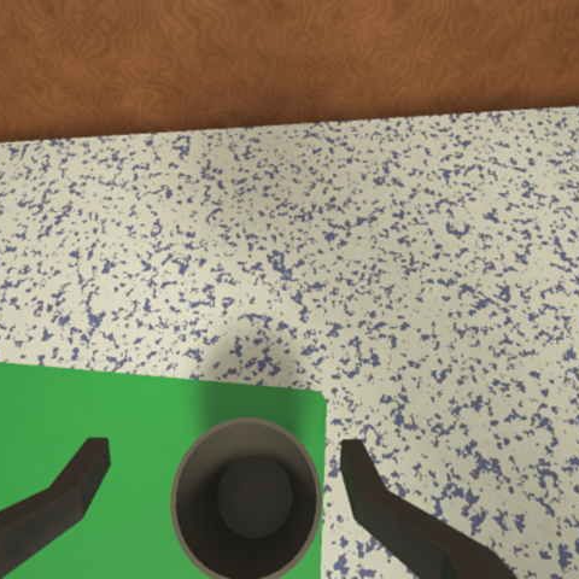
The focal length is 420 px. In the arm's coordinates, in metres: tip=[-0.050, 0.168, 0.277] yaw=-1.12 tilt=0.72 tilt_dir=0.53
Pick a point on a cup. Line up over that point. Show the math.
Cup: pixel (246, 501)
Going straight down, the gripper lands at: (259, 474)
Error right in the image ≈ -0.009 m
Error up in the image ≈ -0.017 m
Image right, in the arm's axes = (cos(yaw), sin(yaw)) = (cos(-1.12), sin(-1.12)) = (0.436, -0.900)
Image up, in the arm's axes = (-sin(yaw), cos(yaw)) = (0.900, 0.436)
Move = error right × image right + error up × image up = -0.009 × (0.436, -0.900) + (-0.017) × (0.900, 0.436) = (-0.019, 0.001) m
New position = tip + move = (-0.050, 0.168) + (-0.019, 0.001) = (-0.069, 0.169) m
Length of the move = √((-0.019)² + 0.001²) = 0.019 m
Lined up to begin with (within 0.02 m)? 0.019 < 0.02, so yes
